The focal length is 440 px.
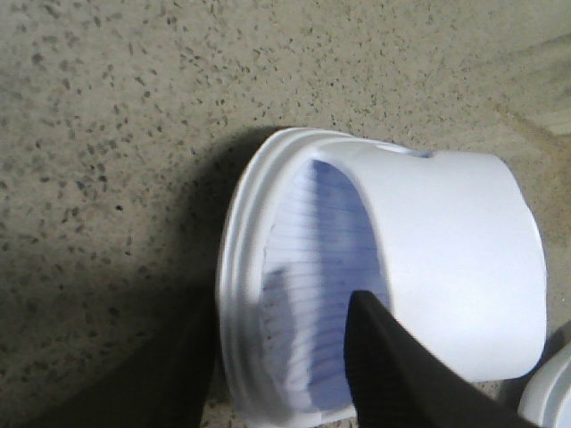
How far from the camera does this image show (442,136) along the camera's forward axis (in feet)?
0.85

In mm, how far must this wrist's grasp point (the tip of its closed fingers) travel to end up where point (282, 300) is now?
12

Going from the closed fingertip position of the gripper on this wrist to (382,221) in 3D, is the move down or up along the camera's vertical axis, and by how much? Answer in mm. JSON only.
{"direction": "up", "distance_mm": 26}

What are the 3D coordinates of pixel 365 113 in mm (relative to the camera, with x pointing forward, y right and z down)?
(209, 38, -39)

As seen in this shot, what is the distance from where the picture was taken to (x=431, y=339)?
5.18 inches

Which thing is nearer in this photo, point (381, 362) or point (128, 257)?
point (381, 362)

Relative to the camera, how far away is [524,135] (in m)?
0.36

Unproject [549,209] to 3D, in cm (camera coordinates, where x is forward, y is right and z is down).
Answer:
(37.5, 22.2, 1.1)

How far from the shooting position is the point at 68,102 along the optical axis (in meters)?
0.12

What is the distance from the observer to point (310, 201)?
0.14 metres

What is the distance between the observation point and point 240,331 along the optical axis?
0.11 meters

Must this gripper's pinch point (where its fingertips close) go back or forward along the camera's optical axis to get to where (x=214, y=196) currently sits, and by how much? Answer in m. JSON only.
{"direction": "forward", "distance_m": 0.029}

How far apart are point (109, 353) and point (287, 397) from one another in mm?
49

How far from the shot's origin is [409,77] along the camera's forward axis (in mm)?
243

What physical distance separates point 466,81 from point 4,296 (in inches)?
11.07

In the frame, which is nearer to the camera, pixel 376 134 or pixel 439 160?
pixel 439 160

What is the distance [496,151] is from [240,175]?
230 mm

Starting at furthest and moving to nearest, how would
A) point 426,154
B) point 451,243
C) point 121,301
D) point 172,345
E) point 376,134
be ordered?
1. point 376,134
2. point 426,154
3. point 451,243
4. point 121,301
5. point 172,345

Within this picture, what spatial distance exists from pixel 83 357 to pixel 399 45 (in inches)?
8.21

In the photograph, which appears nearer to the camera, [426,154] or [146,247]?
[146,247]

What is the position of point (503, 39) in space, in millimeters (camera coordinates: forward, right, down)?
(350, 172, -124)

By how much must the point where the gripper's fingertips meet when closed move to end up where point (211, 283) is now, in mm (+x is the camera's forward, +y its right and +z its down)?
(23, -23, -5)

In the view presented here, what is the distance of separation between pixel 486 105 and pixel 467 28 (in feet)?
0.18

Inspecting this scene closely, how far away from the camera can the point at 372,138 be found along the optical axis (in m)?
0.21

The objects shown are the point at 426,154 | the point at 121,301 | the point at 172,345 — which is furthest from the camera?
the point at 426,154

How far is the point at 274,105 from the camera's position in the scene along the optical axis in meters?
0.17

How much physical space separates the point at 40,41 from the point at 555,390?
0.31 meters
